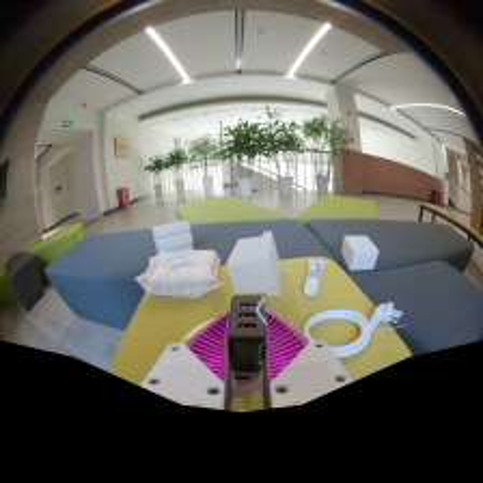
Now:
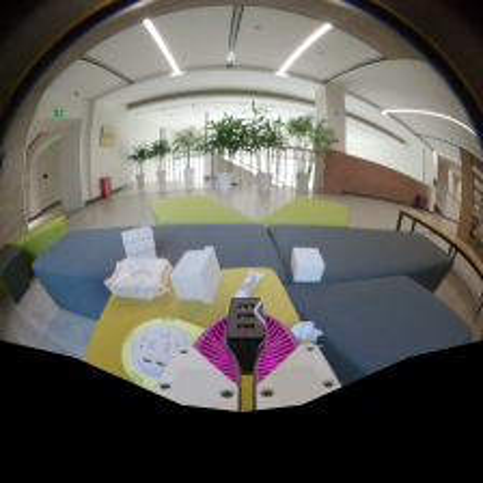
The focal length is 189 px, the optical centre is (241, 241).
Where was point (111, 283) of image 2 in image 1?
[145, 279]
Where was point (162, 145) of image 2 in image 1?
[179, 154]
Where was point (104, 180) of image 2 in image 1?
[121, 190]
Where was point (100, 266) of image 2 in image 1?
[126, 267]
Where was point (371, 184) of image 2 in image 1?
[389, 182]
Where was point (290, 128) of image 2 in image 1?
[305, 130]
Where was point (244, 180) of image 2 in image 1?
[265, 185]
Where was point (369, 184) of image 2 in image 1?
[387, 182]
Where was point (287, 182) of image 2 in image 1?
[307, 185]
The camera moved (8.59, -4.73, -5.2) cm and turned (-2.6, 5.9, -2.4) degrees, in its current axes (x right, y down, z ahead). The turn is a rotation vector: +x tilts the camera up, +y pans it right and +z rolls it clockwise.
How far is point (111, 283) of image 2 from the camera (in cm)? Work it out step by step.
Same point in image 1: (145, 279)
Lens distortion: too large to triangulate
Depth: about 34.1 cm
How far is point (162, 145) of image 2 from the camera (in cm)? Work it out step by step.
Same point in image 1: (179, 154)
Lens distortion: too large to triangulate
Depth: about 490.7 cm
